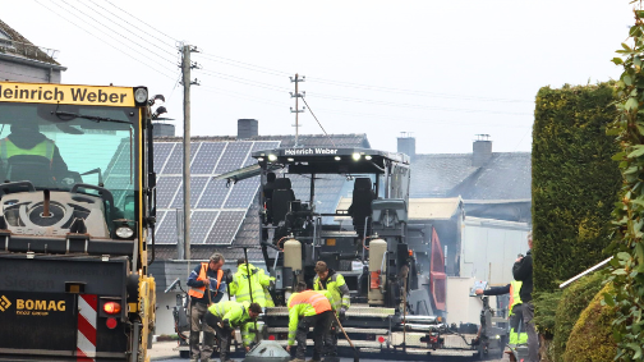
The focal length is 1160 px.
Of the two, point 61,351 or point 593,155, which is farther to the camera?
point 593,155

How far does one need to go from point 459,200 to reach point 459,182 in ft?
114

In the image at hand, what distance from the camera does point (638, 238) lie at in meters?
6.25

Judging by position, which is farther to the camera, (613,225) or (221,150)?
(221,150)

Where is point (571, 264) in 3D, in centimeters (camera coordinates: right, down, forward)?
(267, 89, 1250)

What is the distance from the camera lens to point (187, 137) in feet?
101

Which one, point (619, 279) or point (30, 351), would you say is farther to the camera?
point (30, 351)

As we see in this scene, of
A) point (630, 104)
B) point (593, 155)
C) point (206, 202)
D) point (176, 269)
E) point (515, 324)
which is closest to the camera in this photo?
point (630, 104)

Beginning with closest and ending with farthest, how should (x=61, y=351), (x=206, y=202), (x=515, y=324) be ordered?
(x=61, y=351)
(x=515, y=324)
(x=206, y=202)

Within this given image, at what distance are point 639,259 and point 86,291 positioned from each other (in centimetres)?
462

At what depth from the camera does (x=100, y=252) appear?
366 inches

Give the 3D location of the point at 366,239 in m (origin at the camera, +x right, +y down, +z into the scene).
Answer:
(0.78, 1.04, 20.68)

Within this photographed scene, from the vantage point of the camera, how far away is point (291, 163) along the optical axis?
2050 centimetres

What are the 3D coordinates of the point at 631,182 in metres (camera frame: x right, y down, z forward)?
(1.71, 0.01, 6.48)

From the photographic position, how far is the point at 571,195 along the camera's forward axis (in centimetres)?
1243

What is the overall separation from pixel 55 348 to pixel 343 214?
1248 cm

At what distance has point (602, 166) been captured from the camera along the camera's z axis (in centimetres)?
1229

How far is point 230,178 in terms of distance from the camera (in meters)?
21.7

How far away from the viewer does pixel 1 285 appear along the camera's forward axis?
9.08 meters

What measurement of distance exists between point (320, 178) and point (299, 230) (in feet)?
3.42

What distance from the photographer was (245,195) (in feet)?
116

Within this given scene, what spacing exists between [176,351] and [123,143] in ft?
47.3

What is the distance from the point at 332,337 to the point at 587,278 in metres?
9.02
